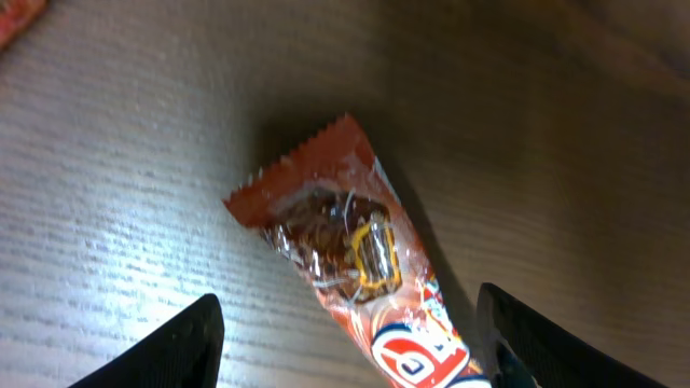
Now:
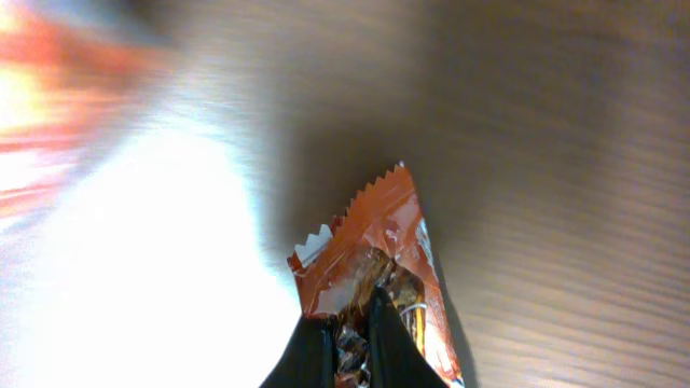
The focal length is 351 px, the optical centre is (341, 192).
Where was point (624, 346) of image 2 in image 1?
[461, 252]
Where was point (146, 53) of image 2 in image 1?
out of view
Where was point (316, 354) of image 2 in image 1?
on the gripper
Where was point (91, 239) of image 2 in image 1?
out of view
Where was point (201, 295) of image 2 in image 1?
[89, 221]
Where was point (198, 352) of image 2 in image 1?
[89, 277]
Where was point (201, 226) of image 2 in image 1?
[85, 156]
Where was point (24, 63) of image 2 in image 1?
out of view
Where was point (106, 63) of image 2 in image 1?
out of view
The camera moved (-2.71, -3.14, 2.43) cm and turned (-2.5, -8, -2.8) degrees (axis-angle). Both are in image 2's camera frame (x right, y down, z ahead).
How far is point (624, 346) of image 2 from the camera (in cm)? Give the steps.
Match in image 1: (461, 252)
Lens distortion: small
Corrected for the turn = (461, 252) rotated by (2.5, 8, 2.8) degrees = (515, 247)
Parallax in x = 515 − 624 = -109 px
Pixels from centre = 515 − 341 = 174 px
Depth = (focal length × move right − pixels from centre × move ahead) / parallax = (351 × (-2.71) − 174 × 2.43) / (-109) = (-951.21 − 422.82) / (-109) = -1374.03 / (-109) = 12.6 cm
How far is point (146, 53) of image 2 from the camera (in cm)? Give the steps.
Match in image 1: out of view, so can't triangulate
Estimated depth ≈ 8.9 cm
